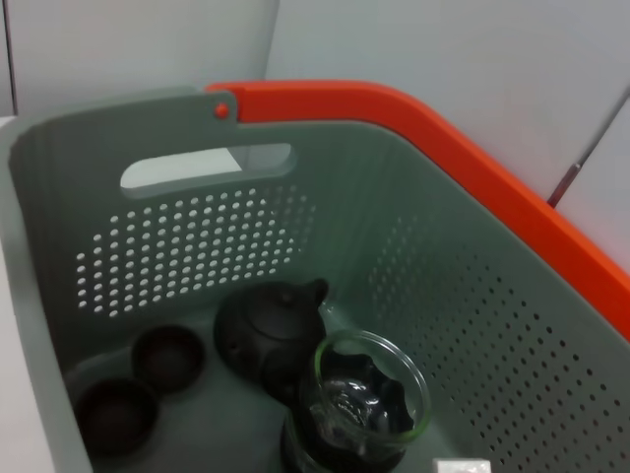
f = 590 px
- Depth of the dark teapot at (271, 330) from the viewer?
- roughly 0.396 m
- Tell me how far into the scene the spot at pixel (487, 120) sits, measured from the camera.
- roughly 0.377 m
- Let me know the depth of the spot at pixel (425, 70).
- roughly 0.424 m
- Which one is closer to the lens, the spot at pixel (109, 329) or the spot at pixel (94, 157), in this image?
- the spot at pixel (94, 157)
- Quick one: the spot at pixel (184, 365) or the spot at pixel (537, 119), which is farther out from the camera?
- the spot at pixel (184, 365)
